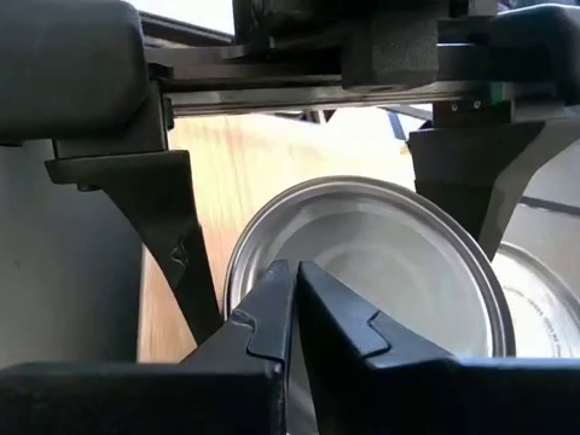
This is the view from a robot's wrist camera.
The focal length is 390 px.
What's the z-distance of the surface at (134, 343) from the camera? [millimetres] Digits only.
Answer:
291
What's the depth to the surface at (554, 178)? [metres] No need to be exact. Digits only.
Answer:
2.39
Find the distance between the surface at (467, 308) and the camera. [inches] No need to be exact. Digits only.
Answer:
5
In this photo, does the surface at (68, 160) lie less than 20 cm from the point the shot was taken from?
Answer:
Yes.
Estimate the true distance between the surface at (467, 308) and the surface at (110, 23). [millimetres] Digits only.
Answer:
120
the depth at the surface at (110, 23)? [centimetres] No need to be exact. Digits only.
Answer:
7
